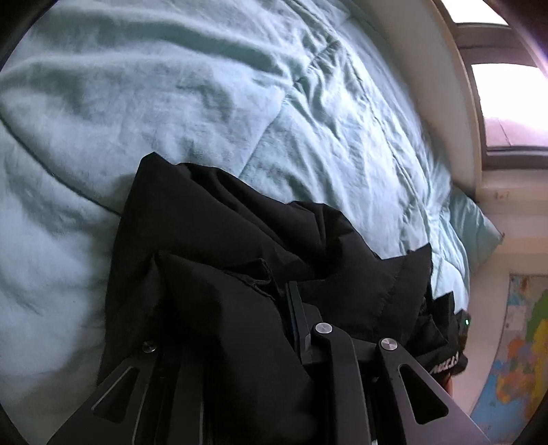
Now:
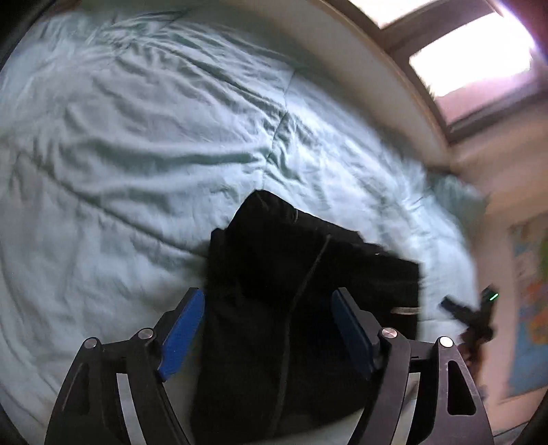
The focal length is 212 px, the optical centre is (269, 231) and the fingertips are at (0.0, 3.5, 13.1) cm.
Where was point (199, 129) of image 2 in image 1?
[199, 1]
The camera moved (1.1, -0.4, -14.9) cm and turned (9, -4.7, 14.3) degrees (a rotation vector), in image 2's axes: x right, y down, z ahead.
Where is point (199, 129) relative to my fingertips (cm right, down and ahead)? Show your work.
Match in image 1: (199, 1)
Lens distortion: too large to triangulate
Depth ≈ 26.5 cm
Right of the camera ≈ -10.1 cm
Down from the camera ≈ -14.6 cm
Offset = (right, down, depth) − fingertips = (-10.1, -14.6, 26.5) − (0.0, 3.5, 13.1) = (-10.1, -18.1, 13.4) cm
Between the fingers? no
